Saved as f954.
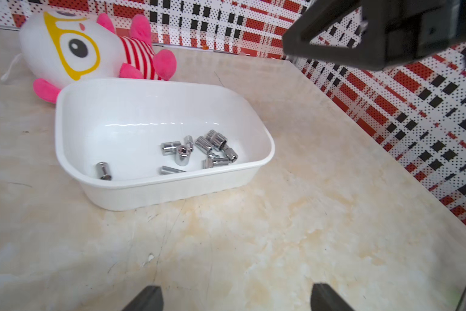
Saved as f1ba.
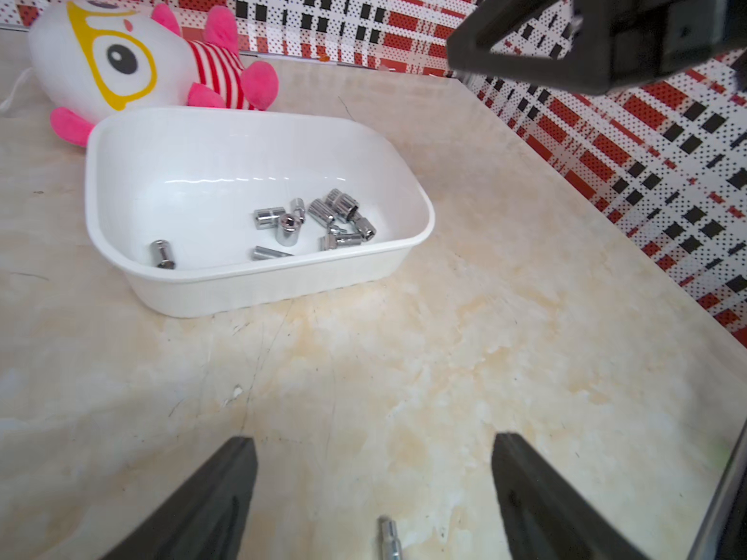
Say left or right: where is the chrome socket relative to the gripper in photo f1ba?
left

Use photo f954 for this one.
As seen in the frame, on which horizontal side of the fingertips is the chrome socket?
left

